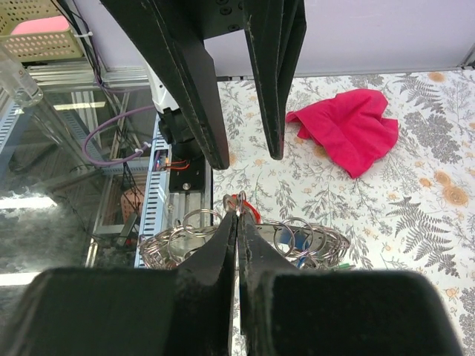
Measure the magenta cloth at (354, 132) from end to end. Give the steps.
True span ≈ 15.5 cm
Opposite edges: (327, 99), (376, 159)
Span in the image = sqrt((376 - 327)^2 + (159 - 99)^2) = 77 px
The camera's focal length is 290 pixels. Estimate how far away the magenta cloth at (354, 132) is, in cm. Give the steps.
Distance = focal length * true span / span in the image = 290 * 15.5 / 77 = 58.4 cm
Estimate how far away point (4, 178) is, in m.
0.595
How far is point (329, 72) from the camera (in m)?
0.806
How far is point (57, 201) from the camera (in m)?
0.564
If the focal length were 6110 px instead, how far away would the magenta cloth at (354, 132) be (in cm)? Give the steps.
Distance = focal length * true span / span in the image = 6110 * 15.5 / 77 = 1229.9 cm
